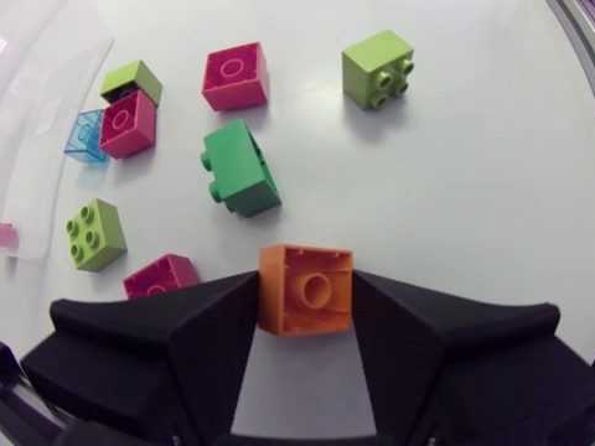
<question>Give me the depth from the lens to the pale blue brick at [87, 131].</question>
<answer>Around 14.3 cm.</answer>
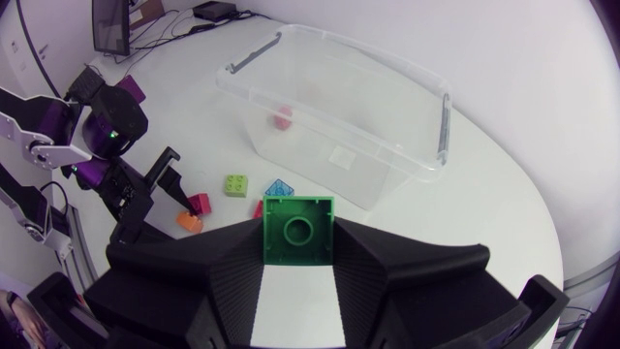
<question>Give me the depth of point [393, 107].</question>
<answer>Around 33.4 cm.</answer>
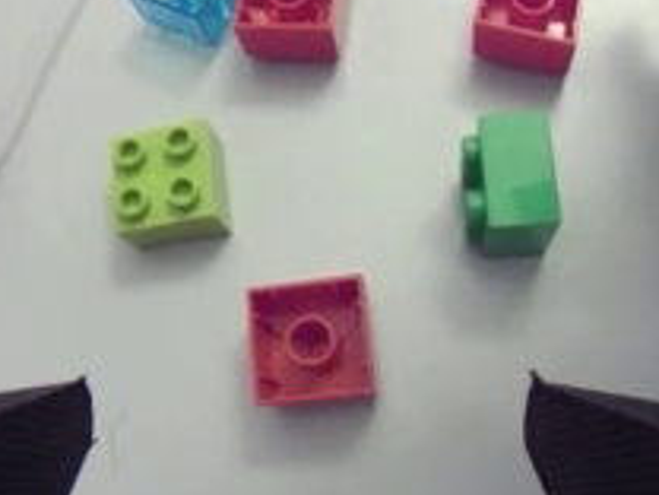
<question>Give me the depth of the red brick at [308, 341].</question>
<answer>Around 19.6 cm.</answer>
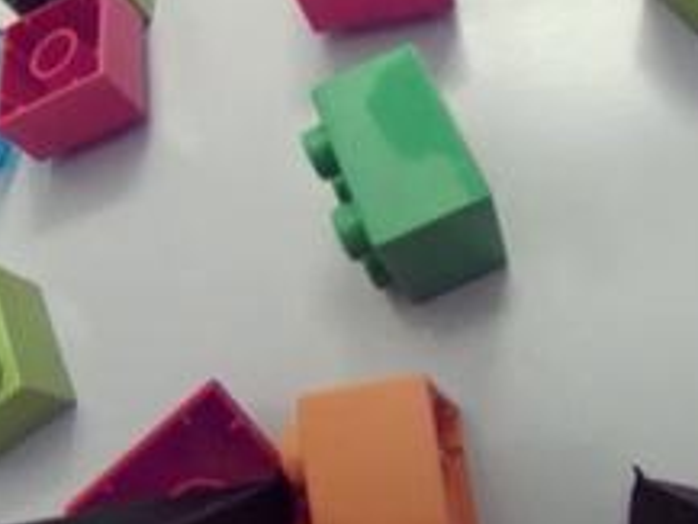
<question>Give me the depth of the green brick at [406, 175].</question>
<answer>Around 10.9 cm.</answer>
